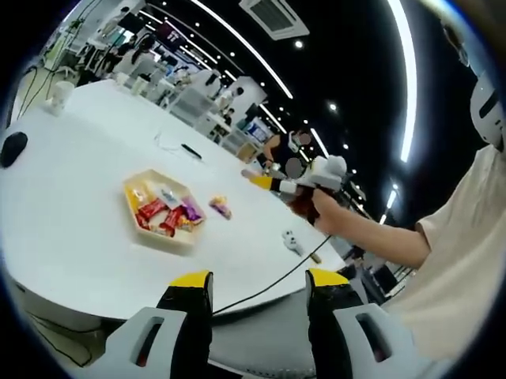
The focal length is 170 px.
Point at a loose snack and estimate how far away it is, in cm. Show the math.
Pixel: (219, 207)
Edges: (212, 198), (231, 213)
Size in the image = sqrt((231 - 212)**2 + (213 - 198)**2) = 24 px
Real size ~ 7.9 cm
Distance = focal length * real size / size in the image = 170 * 7.9 / 24 = 56.0 cm
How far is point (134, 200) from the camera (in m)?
0.266
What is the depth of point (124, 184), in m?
0.256
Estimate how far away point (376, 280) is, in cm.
247.8
